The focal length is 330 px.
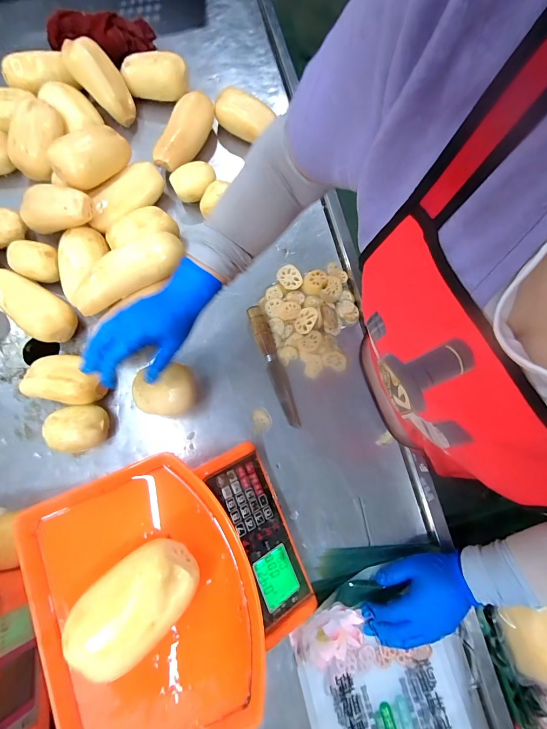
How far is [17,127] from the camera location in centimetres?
54.2

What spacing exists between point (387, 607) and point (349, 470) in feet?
0.577

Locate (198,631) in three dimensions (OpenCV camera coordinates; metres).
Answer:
(-0.081, 0.290, 0.355)

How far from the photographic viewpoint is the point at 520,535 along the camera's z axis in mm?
407

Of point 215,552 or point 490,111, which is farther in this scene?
point 215,552

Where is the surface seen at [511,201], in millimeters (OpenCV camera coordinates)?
(129, -88, 177)

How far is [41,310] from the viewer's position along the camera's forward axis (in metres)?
0.500

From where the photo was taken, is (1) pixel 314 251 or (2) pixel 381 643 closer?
(2) pixel 381 643

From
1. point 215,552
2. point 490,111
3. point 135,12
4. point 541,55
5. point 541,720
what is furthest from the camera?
point 135,12

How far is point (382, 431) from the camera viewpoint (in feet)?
1.682

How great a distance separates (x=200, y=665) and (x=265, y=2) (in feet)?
3.958

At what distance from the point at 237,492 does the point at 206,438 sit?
0.359ft

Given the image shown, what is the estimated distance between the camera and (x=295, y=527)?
48.4cm

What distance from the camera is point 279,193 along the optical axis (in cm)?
38.3

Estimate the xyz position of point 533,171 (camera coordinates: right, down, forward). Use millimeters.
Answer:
(132, -97, 165)

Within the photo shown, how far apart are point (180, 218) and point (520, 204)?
549mm

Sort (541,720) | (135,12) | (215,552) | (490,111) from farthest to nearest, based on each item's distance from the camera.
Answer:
(135,12) → (541,720) → (215,552) → (490,111)

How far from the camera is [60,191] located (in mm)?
503

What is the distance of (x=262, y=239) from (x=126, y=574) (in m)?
0.398

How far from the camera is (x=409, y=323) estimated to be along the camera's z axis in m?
0.253

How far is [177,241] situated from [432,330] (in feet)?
1.358

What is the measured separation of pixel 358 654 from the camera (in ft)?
1.449

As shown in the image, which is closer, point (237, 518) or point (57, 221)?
point (237, 518)
